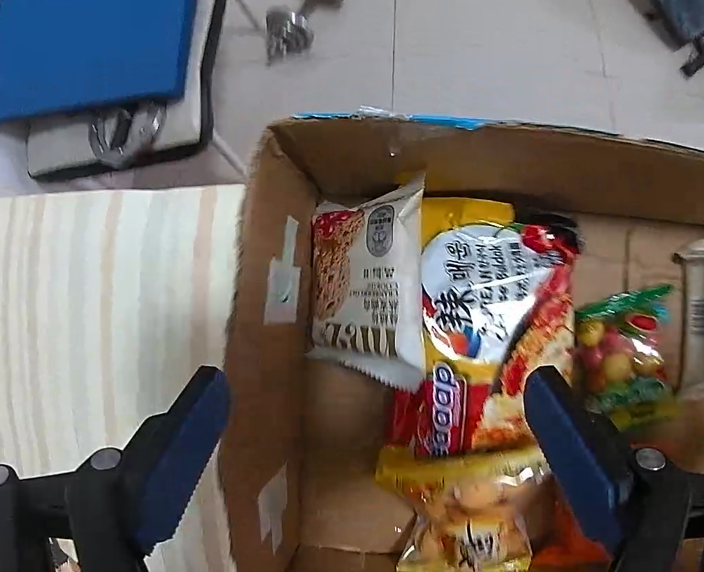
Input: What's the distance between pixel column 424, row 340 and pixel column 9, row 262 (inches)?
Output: ~14.2 inches
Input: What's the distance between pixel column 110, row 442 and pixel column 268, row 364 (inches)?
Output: ~7.8 inches
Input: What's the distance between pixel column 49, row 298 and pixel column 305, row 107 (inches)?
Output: ~32.7 inches
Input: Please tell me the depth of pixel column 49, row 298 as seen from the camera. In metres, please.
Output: 0.291 metres.
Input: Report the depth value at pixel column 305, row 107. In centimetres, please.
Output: Looks like 97.7 centimetres.
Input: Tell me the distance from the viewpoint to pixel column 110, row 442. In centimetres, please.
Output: Its depth is about 28.4 centimetres.
